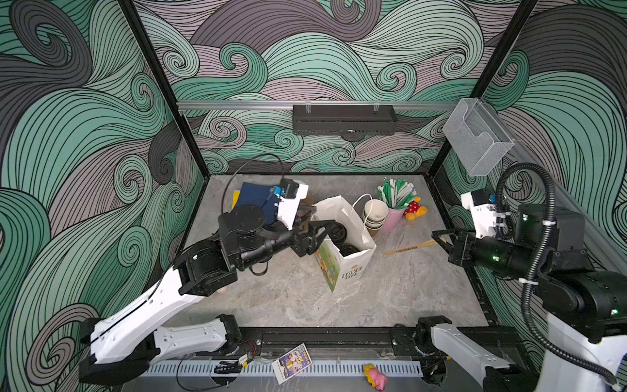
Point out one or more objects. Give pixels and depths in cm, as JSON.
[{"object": "black plastic cup lid", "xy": [351, 249], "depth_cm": 82.5}, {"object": "wrapped straws bundle", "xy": [397, 194], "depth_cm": 94.6}, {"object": "stack of green paper cups", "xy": [375, 219], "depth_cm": 87.2}]
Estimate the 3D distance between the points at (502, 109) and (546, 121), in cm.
17.5
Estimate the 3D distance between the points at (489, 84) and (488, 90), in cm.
2.3
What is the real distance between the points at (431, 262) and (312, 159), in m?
0.694
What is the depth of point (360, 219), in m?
0.751
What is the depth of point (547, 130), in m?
0.675
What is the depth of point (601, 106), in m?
0.552
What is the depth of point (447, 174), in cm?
115.3
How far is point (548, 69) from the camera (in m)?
0.679
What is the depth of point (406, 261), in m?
0.934
